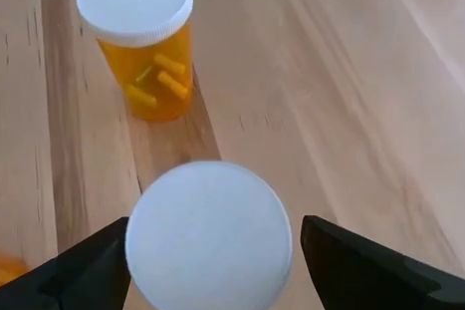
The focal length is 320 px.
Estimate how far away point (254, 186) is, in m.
0.089
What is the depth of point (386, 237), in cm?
14.7
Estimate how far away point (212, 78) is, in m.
0.186
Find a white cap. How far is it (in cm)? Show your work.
Pixel: (208, 236)
Endpoints: (125, 245), (291, 245)
Size in the image = 291 - 125 = 166 px
Real size: about 4.3 cm
Depth = focal length * real size / size in the image = 320 * 4.3 / 166 = 8.3 cm
